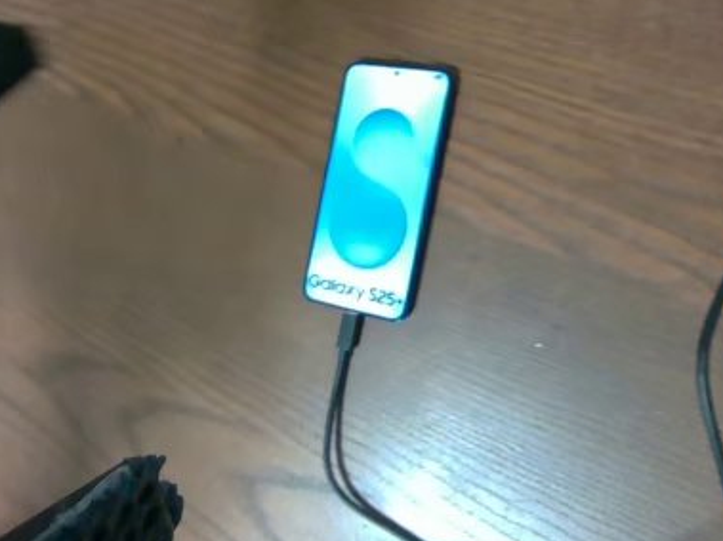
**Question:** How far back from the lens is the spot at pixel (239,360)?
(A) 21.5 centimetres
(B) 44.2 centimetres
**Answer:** B

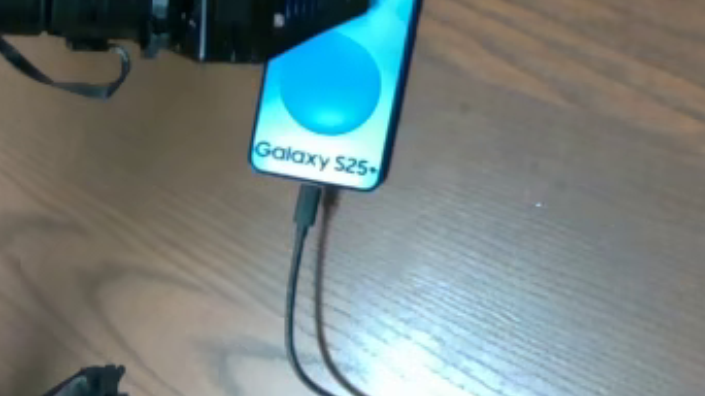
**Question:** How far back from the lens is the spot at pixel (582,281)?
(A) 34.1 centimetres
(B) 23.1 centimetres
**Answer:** A

